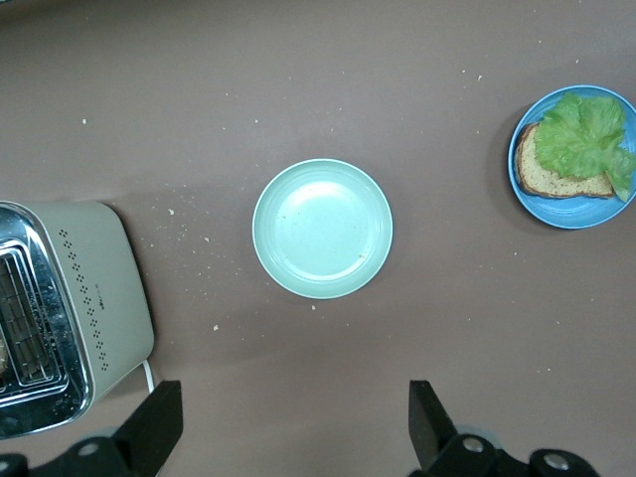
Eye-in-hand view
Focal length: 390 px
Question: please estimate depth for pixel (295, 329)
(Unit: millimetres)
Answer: 579mm.

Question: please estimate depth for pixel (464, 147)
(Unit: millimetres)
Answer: 553mm.

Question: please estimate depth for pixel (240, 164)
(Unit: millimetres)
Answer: 552mm.

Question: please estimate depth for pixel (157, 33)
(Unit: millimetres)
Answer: 531mm.

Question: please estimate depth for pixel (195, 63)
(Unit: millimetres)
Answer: 536mm.

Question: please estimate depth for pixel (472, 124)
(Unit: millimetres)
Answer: 550mm.

